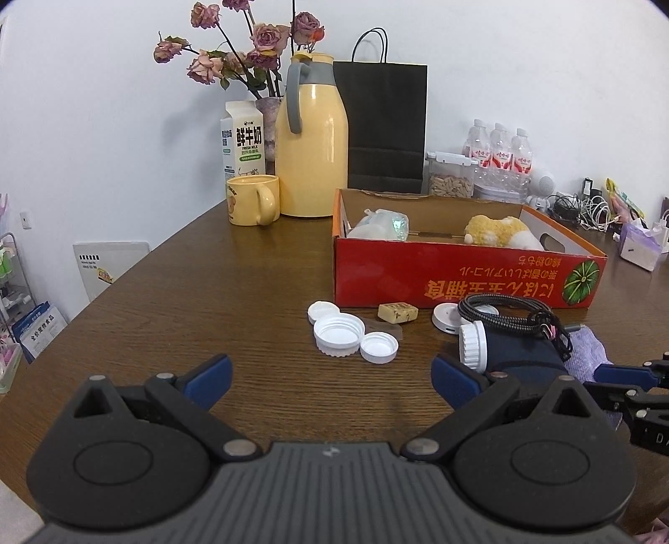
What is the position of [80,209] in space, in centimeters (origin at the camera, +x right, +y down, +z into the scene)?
(-93.7, -26.4, 85.9)

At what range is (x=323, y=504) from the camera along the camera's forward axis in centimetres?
4.4

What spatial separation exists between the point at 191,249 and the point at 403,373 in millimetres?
359

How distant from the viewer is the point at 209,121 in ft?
2.37

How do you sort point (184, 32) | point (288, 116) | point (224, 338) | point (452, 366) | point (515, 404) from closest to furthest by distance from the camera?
point (515, 404) < point (452, 366) < point (224, 338) < point (288, 116) < point (184, 32)

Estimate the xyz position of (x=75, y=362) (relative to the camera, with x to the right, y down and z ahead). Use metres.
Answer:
(-0.236, 0.076, 0.207)

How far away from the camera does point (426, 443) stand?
0.200ft

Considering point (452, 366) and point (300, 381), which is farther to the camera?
point (300, 381)

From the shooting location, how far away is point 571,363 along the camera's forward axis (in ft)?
0.63

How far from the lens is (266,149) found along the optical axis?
0.62 metres

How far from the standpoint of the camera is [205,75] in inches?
18.47

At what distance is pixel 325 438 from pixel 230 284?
22.3 centimetres

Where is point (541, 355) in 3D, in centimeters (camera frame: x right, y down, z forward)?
(15.2, 5.5, 18.6)

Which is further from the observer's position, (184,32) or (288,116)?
(184,32)

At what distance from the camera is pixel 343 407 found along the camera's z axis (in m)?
0.20

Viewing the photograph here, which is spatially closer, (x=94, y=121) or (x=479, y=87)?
(x=479, y=87)

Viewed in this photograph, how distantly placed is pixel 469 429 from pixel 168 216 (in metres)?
0.99

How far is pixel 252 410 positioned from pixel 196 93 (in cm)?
84.0

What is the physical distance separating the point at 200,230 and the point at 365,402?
44.3 centimetres

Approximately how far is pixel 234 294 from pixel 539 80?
3.009 feet

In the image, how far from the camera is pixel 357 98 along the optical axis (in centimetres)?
59.6

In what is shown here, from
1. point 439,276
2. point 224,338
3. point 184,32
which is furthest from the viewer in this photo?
point 184,32

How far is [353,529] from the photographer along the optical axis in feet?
0.12
